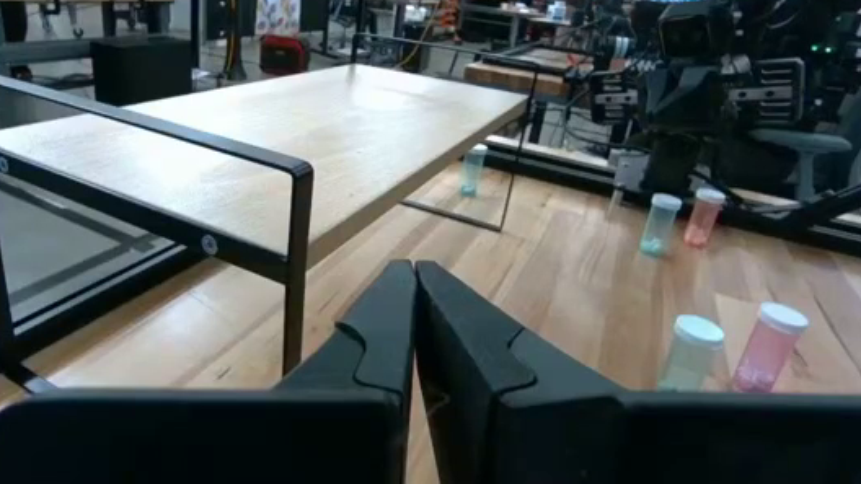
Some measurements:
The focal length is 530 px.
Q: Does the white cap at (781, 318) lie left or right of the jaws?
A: right
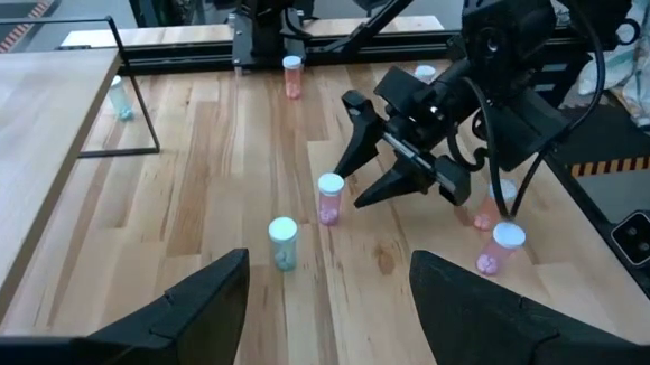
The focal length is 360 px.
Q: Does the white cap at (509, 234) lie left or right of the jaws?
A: right
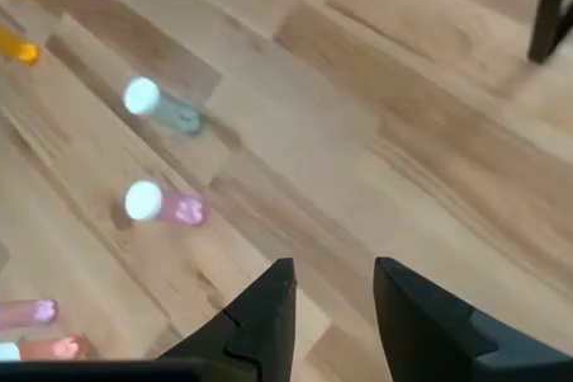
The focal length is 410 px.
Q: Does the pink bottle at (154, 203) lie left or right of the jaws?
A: left
